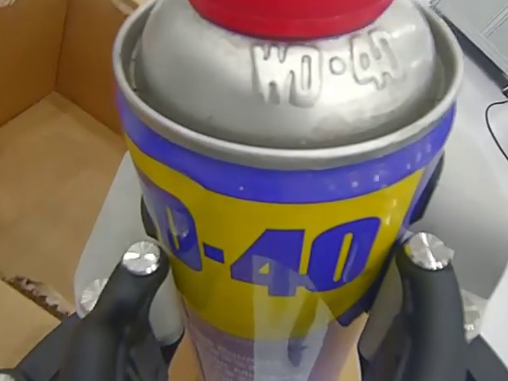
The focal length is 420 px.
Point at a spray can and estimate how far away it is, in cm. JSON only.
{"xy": [285, 95], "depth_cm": 6.3}
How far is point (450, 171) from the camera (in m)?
0.096
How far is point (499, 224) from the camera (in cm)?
9.0
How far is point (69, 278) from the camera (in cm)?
35.8
